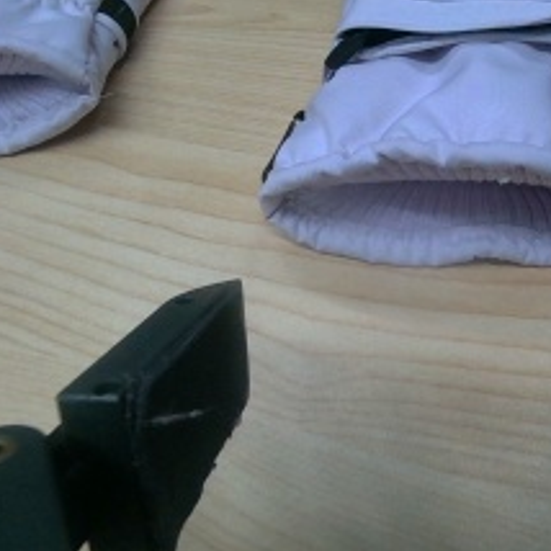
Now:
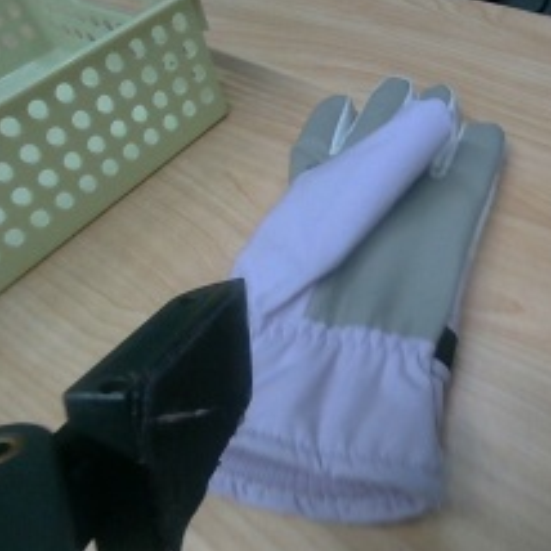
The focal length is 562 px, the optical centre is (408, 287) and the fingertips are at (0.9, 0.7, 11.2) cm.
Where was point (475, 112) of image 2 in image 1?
out of view
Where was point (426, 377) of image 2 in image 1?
[83, 14]
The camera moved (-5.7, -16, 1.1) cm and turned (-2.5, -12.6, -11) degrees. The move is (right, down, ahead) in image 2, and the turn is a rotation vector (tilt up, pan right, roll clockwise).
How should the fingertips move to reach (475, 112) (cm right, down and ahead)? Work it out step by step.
In image 1: out of view, so can't triangulate
Depth by eye ≈ 34.4 cm
Right of the camera = (x - centre x) * depth / focal length = (475 - 408) * 34.4 / 562 = 4.1 cm
Down from the camera = (y - centre y) * depth / focal length = (112 - 287) * 34.4 / 562 = -10.7 cm
Offset = (right, down, depth) - fingertips = (4.1, -10.7, 34.4) - (0.9, 0.7, 11.2) = (3.2, -11.4, 23.2) cm
Would the fingertips close on that exact spot? no
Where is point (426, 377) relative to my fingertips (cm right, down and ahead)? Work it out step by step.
In image 1: (83, 14)
Lens distortion: small
Corrected for the turn = (83, 14) rotated by (2.5, 12.6, 11) degrees = (280, -35)
Parallax in y = -35 - 377 = -412 px
Pixels from centre = -35 - 287 = -322 px
Depth = (focal length * move down - pixels from centre * move ahead) / parallax = (562 * (-16) - (-322) * 1.1) / (-412) = (-8992 - (-354.2)) / (-412) = -8637.8 / (-412) = 21.0 cm
Right of the camera = (x - centre x) * depth / focal length = (426 - 408) * 21.0 / 562 = 0.7 cm
Down from the camera = (y - centre y) * depth / focal length = (377 - 287) * 21.0 / 562 = 3.4 cm
Offset = (right, down, depth) - fingertips = (0.7, 3.4, 21.0) - (0.9, 0.7, 11.2) = (-0.2, 2.7, 9.8) cm
Would the fingertips close on that exact spot? no
